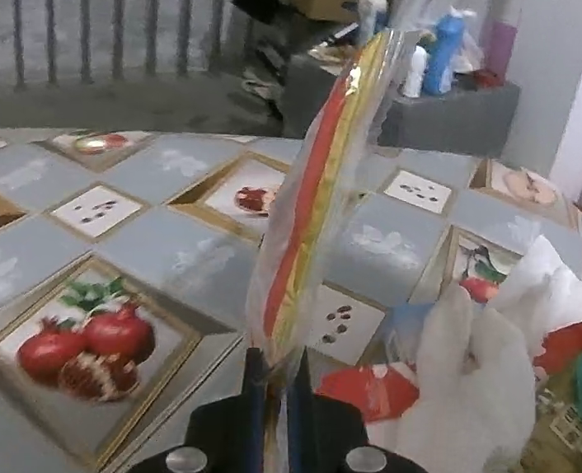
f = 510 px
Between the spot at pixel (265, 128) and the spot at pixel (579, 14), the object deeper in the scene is the spot at pixel (265, 128).
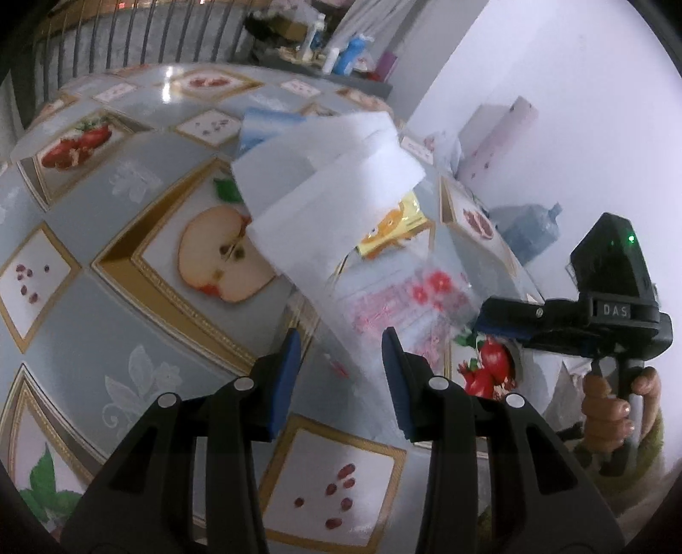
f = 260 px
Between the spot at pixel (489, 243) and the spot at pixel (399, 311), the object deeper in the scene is the spot at pixel (489, 243).
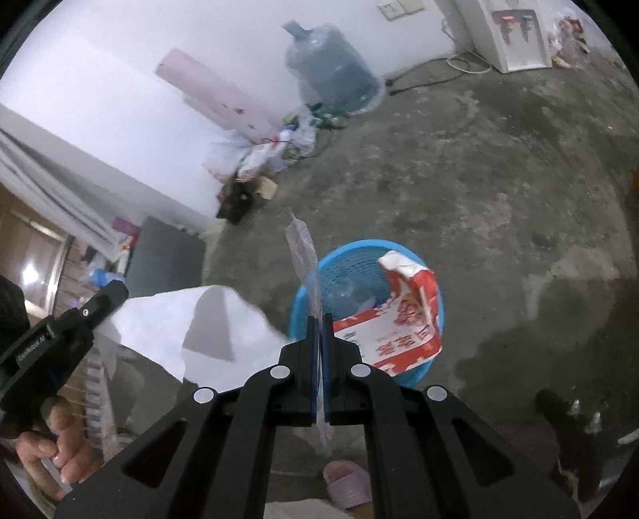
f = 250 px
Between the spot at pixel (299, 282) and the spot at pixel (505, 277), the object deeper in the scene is the spot at pixel (299, 282).
